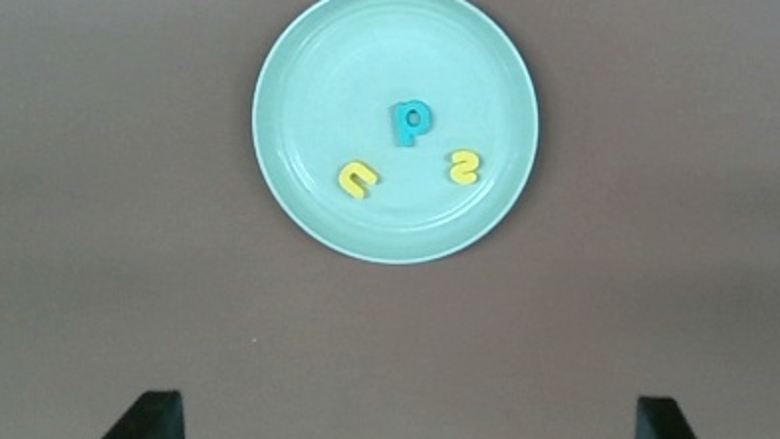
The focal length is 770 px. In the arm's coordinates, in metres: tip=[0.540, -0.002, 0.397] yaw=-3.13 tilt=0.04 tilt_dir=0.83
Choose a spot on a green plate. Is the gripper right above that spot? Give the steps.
Green plate: at (326, 62)
Where the gripper would land: (462, 137)
Offset right in the image ≈ -0.095 m
Offset up in the image ≈ 0.055 m
Image right, in the arm's axes = (cos(yaw), sin(yaw)) = (cos(-3.13), sin(-3.13)) = (-1.000, -0.012)
Image up, in the arm's axes = (-sin(yaw), cos(yaw)) = (0.012, -1.000)
Move = offset right × image right + offset up × image up = -0.095 × (-1.000, -0.012) + 0.055 × (0.012, -1.000) = (0.096, -0.054) m
Target = tip + move = (0.540, -0.002) + (0.096, -0.054) = (0.636, -0.056) m
Distance to move = √(0.096² + (-0.054)²) = 0.110 m
Lined up (within 0.02 m)? 0.110 ≥ 0.02, so no
